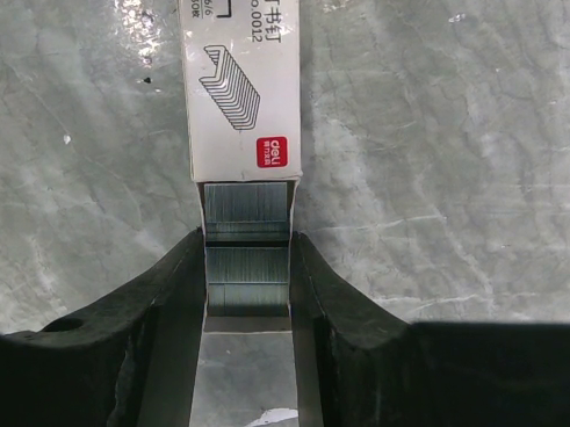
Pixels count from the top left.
1. What depth would a depth sensor at the camera report for point (98,258) (centimetres)? No need to be exact. Reply in plain English.
The depth of point (98,258) is 15cm.
2. What's the distance to point (93,80) from the camera position (centimetres)? No need to be exact. Reply in plain English.
The distance between the lens and point (93,80) is 13cm.
3. What's the camera's distance to point (174,222) (centimetres)? No need to be exact. Reply in plain English.
The z-distance from the camera to point (174,222) is 15cm.
4. please estimate depth for point (365,138)
Give it in centimetres. No need to be exact. Reply in plain English.
The distance from the camera to point (365,138) is 14cm.
